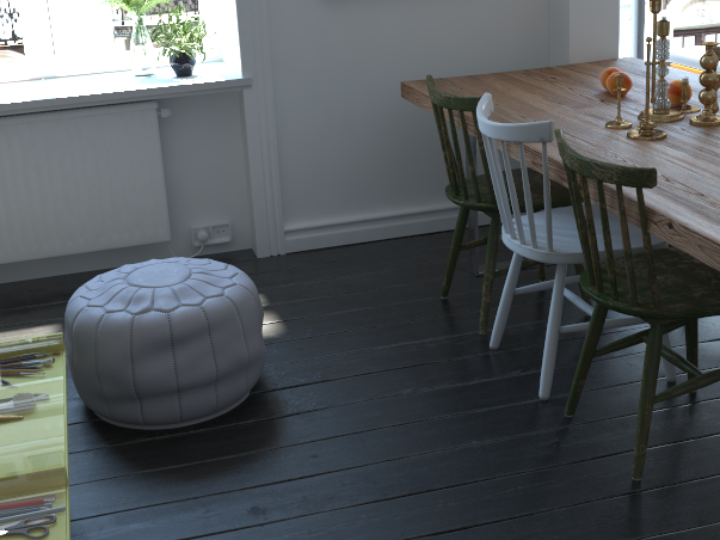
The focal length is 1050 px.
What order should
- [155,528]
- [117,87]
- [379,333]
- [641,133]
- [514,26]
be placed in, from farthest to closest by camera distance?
[514,26]
[117,87]
[379,333]
[641,133]
[155,528]

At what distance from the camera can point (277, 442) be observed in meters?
2.98

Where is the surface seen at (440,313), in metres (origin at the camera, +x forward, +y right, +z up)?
(3.78, 0.28, -0.15)

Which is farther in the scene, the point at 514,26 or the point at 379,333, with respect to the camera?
the point at 514,26

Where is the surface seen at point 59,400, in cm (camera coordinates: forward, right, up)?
(1021, -292, -126)

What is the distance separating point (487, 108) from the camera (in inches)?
125

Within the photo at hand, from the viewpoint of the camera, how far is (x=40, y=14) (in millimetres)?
4344

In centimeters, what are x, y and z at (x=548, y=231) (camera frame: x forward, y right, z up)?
(299, 53, 11)

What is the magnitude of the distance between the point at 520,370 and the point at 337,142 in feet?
4.88

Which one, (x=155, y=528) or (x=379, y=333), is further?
(x=379, y=333)

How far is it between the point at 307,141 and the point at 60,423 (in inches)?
263

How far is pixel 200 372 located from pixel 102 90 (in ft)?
5.18

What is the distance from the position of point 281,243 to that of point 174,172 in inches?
21.1

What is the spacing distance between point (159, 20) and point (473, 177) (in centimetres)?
180

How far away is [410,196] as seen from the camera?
15.0ft

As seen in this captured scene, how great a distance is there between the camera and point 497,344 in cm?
346

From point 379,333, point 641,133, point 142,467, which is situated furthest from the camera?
point 379,333

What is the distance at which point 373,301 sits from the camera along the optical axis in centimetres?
392

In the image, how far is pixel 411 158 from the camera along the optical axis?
4.51 m

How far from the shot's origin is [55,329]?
3824mm

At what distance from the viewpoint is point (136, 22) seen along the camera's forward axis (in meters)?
4.28

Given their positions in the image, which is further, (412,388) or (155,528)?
(412,388)

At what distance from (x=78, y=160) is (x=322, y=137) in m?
1.00
